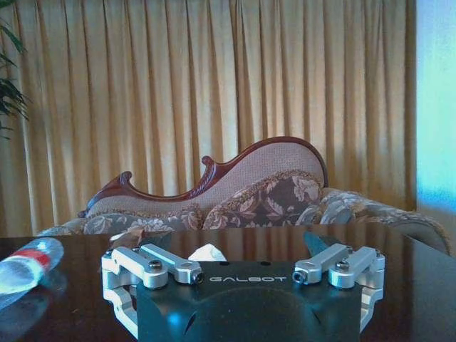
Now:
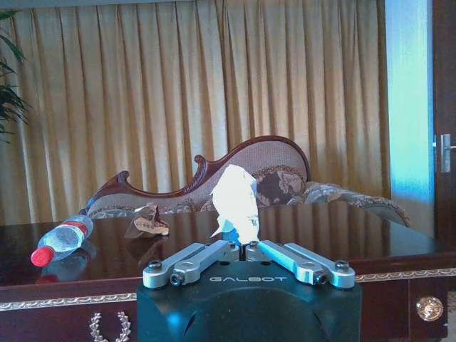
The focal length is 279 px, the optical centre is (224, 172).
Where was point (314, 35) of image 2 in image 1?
[334, 29]
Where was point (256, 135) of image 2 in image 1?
[269, 135]
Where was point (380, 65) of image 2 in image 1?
[407, 62]
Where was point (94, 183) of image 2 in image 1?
[97, 183]
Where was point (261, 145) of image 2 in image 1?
[274, 147]
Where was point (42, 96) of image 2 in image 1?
[45, 91]
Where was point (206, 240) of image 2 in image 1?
hidden
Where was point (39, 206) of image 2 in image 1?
[40, 206]
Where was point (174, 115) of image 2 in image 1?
[182, 112]
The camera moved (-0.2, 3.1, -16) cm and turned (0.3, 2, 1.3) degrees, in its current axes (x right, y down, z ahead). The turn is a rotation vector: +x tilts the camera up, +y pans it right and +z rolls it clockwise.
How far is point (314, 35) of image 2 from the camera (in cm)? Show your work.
Same point in image 1: (334, 29)
Lens distortion: small
Corrected for the turn = (334, 29) rotated by (-0.3, -2, -1.3) degrees = (319, 30)
Disparity in x = 319 - 314 = 5 px, too small to triangulate
Depth ~ 259.4 cm
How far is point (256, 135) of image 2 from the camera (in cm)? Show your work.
Same point in image 1: (269, 135)
Lens distortion: small
Corrected for the turn = (269, 135) rotated by (-0.3, -2, -1.3) degrees = (258, 136)
Disparity in x = 258 - 256 = 2 px, too small to triangulate
Depth ~ 264.3 cm
